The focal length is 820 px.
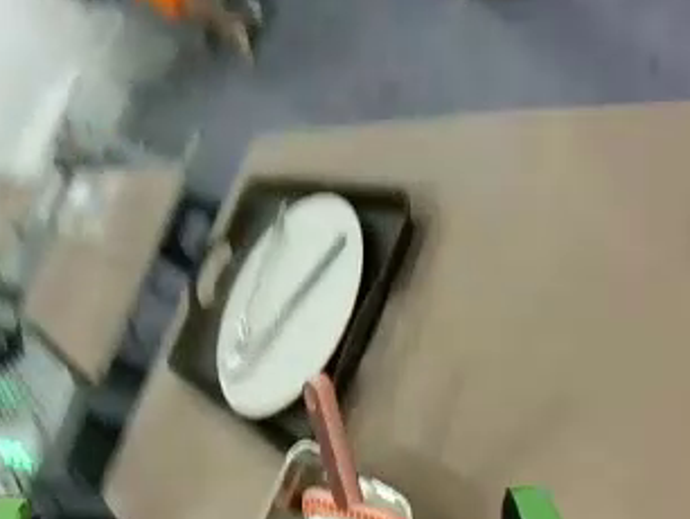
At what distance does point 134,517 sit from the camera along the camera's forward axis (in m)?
1.011

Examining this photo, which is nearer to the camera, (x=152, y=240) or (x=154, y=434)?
(x=154, y=434)

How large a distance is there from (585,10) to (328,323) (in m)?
1.535

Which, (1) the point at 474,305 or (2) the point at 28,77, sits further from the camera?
(2) the point at 28,77

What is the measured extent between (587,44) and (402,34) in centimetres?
89.8

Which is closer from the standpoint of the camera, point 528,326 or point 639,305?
point 639,305

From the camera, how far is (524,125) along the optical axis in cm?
72.2

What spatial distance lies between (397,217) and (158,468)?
18.41 inches

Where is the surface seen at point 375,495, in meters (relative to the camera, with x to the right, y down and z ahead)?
(0.024, 0.177, 0.600)

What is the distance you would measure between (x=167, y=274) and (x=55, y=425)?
0.503 m

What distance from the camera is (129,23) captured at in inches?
192.34

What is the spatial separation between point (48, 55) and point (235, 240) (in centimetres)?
452.1

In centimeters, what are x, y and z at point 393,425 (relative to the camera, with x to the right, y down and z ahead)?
(4.3, 14.3, 69.8)

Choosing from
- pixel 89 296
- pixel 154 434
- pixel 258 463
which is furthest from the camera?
pixel 89 296

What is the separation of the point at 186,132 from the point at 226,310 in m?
3.342

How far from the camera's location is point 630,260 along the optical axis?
1.869 ft

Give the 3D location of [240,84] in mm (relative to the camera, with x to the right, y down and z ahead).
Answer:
(-488, -829, 3790)

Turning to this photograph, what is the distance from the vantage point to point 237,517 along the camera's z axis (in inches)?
32.51

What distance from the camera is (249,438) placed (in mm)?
868

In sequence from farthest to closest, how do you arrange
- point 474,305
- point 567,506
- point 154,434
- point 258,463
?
point 154,434, point 258,463, point 474,305, point 567,506

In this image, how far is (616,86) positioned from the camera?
1.809 metres

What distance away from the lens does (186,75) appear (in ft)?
15.003

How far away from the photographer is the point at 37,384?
87.11 inches
